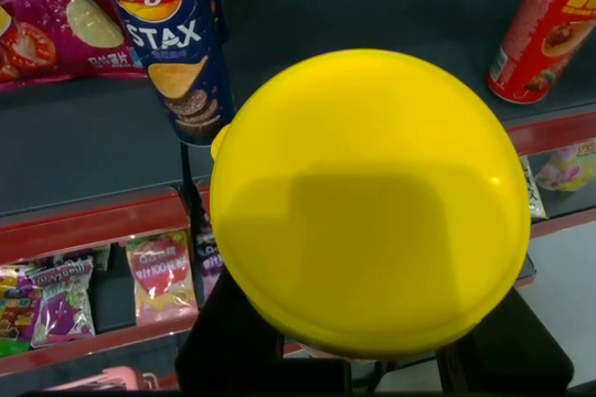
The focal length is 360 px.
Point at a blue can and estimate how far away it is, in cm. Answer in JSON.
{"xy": [171, 28], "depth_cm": 24.2}
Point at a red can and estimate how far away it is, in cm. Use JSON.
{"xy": [553, 23], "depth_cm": 31.9}
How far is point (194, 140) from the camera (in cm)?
34.2
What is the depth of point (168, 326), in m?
0.670
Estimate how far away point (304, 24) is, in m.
0.448
